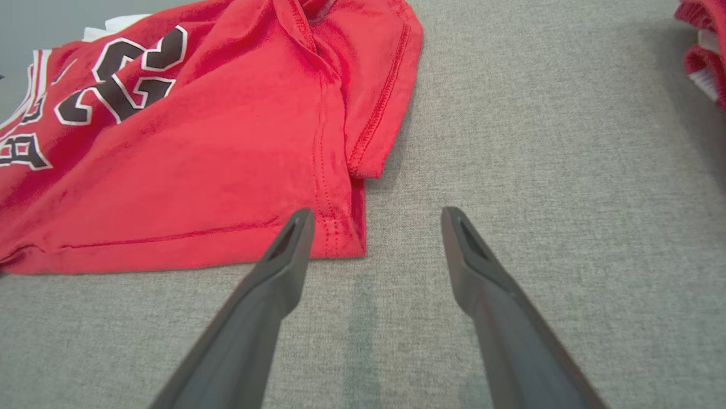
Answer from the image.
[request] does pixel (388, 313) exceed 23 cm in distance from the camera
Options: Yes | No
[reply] No
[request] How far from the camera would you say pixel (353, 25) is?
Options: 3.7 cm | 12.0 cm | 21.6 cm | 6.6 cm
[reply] 21.6 cm
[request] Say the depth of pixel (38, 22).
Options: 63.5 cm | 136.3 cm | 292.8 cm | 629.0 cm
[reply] 63.5 cm
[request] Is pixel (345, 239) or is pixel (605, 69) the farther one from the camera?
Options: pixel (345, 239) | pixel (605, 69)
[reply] pixel (605, 69)
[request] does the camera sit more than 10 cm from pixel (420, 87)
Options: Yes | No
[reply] Yes
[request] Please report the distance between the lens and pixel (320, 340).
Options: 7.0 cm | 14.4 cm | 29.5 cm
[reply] 14.4 cm
